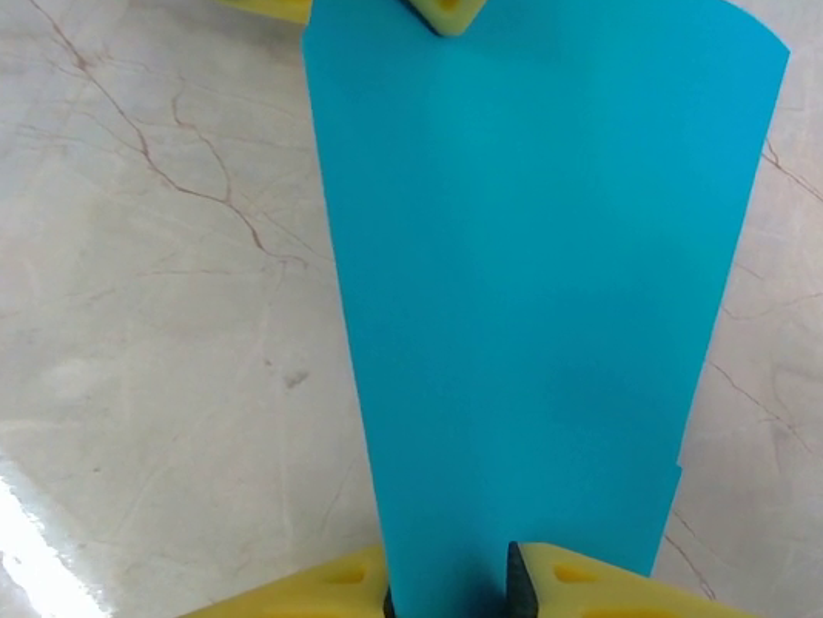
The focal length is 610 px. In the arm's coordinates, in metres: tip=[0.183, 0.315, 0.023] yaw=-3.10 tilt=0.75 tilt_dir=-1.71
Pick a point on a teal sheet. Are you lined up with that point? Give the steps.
Teal sheet: at (540, 174)
Where the gripper would land if lowered straight down: (461, 574)
Gap right in the image ≈ 0.017 m
Gap up in the image ≈ 0.073 m
Image right, in the arm's axes = (cos(yaw), sin(yaw)) = (cos(-3.10), sin(-3.10)) = (-0.999, -0.042)
Image up, in the arm's axes = (-sin(yaw), cos(yaw)) = (0.042, -0.999)
Move = gap right × image right + gap up × image up = 0.017 × (-0.999, -0.042) + 0.073 × (0.042, -0.999) = (-0.014, -0.074) m
New position = tip + move = (0.183, 0.315) + (-0.014, -0.074) = (0.169, 0.241) m
Length of the move = √((-0.014)² + (-0.074)²) = 0.075 m
Lined up (within 0.02 m)? 0.075 ≥ 0.02, so no
